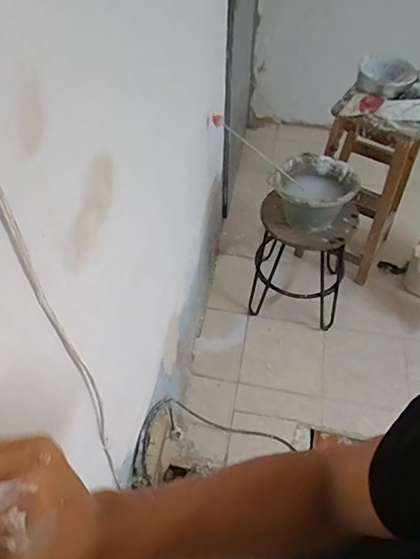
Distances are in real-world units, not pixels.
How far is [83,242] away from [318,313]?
120.2 centimetres

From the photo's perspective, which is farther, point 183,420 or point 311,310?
point 311,310

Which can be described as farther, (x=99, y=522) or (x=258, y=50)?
(x=258, y=50)

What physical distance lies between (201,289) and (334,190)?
1.880 ft

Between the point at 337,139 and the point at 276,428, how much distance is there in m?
0.96

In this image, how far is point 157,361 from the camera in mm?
1098

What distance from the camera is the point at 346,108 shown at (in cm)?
130.5

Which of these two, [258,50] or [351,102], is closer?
[351,102]

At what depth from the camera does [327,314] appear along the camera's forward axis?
161.4 centimetres

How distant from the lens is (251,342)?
5.150 ft

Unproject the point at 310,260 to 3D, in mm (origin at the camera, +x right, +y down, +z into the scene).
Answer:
(394, -74, 1728)

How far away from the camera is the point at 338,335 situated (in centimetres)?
162.0

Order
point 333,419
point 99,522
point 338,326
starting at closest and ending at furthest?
point 99,522 → point 333,419 → point 338,326

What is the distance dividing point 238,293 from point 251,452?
0.58 m

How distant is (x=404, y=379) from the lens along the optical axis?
153.5 cm

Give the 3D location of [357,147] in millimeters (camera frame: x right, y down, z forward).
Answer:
(505, -454, 1515)

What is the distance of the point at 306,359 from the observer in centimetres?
156.0

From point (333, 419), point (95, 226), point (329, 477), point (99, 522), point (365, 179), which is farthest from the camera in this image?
point (365, 179)

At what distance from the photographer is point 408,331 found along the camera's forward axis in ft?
5.37

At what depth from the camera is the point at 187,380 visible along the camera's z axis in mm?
1497

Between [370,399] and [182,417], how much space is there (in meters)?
0.64

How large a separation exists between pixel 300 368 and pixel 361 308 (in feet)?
1.11

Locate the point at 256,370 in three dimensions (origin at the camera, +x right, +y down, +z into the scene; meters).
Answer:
(0.159, 0.311, 1.510)
